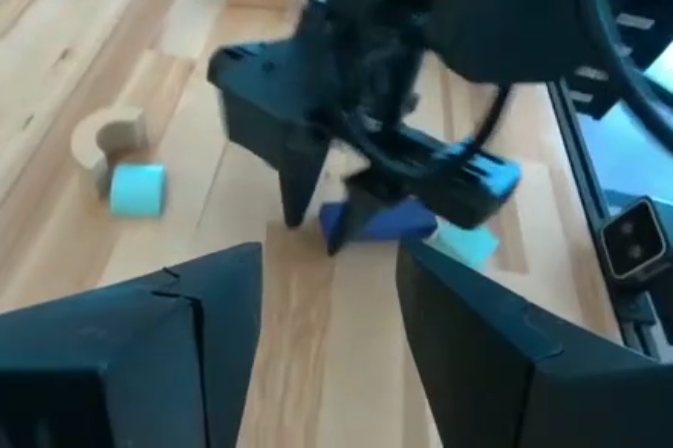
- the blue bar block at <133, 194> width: 1.2 inches
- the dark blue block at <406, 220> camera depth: 12.6 inches
